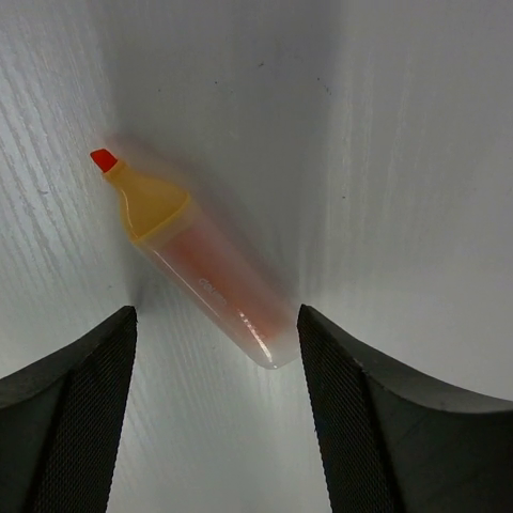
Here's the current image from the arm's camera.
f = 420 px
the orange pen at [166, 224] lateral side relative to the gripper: left
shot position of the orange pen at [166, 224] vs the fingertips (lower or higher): higher
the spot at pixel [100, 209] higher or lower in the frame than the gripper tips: higher
